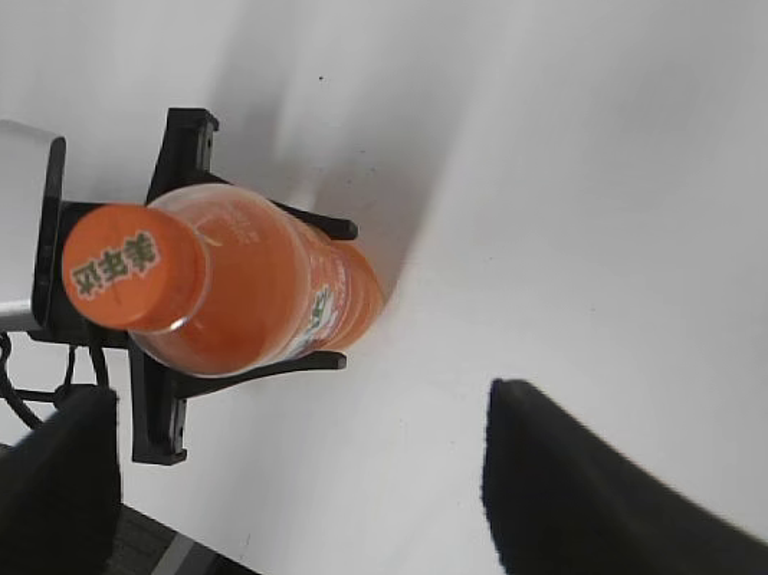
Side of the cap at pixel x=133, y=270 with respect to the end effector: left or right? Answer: Left.
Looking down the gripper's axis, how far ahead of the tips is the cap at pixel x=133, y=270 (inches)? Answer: 2.3 inches.
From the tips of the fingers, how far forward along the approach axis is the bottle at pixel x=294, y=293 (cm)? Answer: 10.3 centimeters.
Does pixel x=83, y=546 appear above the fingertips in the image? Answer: No.
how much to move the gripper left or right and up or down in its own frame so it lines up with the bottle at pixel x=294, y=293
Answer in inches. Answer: 0.1 inches to the left; 0.8 inches down.
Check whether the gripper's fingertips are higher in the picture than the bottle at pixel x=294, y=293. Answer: No.
